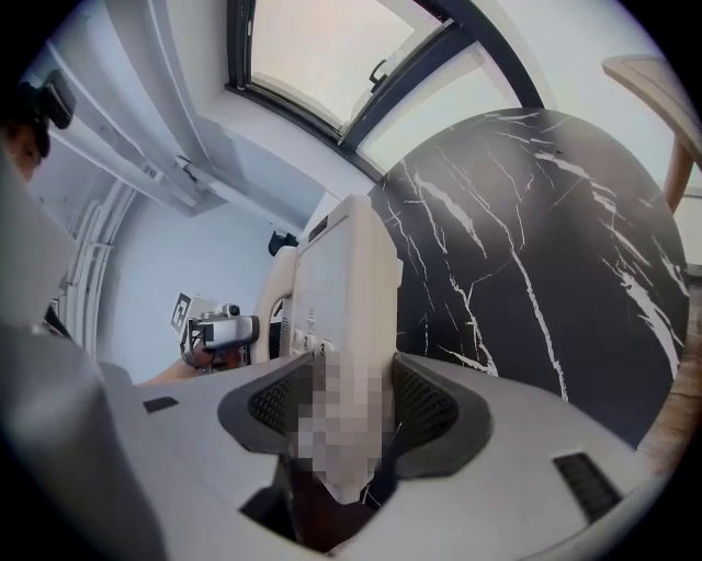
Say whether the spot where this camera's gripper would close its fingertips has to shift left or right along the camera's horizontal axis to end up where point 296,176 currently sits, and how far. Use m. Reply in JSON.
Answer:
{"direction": "left", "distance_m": 0.323}

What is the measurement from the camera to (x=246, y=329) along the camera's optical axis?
0.473 ft

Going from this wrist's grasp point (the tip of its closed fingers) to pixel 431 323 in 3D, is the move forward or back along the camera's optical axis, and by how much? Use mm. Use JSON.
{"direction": "forward", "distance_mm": 64}

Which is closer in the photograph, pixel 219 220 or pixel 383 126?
pixel 383 126

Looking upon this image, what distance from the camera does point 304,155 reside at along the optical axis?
0.803 m

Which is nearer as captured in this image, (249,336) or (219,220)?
(249,336)

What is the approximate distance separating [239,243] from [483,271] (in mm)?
1992

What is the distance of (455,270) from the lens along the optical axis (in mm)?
173

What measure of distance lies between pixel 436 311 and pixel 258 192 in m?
1.723

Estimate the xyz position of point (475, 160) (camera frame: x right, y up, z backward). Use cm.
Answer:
(20.4, 19.1, -20.3)

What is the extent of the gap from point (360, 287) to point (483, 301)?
0.124 m

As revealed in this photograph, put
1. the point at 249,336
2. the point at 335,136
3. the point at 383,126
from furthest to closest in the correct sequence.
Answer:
1. the point at 335,136
2. the point at 383,126
3. the point at 249,336

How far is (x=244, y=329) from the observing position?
0.144 meters

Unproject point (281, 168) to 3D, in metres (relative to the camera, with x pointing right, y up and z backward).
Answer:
(-0.422, 0.650, -0.852)

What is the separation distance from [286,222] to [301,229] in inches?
5.56

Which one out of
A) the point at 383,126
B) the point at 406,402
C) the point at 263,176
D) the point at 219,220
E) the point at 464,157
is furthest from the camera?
the point at 219,220

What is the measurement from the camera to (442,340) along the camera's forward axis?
15.1cm

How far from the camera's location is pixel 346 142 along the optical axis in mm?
828

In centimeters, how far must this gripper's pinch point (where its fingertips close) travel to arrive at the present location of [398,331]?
12.2

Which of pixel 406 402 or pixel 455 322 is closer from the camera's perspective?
pixel 406 402

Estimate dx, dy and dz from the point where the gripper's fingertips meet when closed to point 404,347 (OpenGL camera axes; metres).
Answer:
(0.070, -0.033, -0.079)

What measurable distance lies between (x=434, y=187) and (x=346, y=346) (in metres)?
0.311

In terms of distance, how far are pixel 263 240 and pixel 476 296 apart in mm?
1924

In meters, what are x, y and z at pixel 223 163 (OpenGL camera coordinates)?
(-1.119, 0.982, -1.066)

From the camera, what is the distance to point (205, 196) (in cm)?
136.6

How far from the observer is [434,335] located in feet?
0.526

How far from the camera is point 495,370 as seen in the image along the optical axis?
0.100 m
